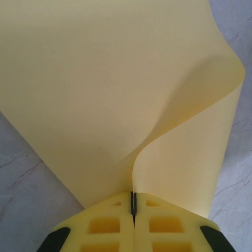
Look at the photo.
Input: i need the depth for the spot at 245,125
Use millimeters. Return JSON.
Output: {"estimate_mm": 130}
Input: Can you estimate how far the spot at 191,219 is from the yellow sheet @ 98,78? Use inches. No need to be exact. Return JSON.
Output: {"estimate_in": 2}
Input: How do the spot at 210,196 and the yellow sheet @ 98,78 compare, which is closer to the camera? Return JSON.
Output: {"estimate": "yellow sheet @ 98,78"}
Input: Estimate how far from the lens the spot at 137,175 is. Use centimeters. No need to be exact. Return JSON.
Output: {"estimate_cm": 9}
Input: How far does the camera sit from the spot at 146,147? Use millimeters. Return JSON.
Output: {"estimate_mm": 93}
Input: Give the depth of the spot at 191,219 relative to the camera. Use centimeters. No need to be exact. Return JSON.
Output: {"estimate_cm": 7}
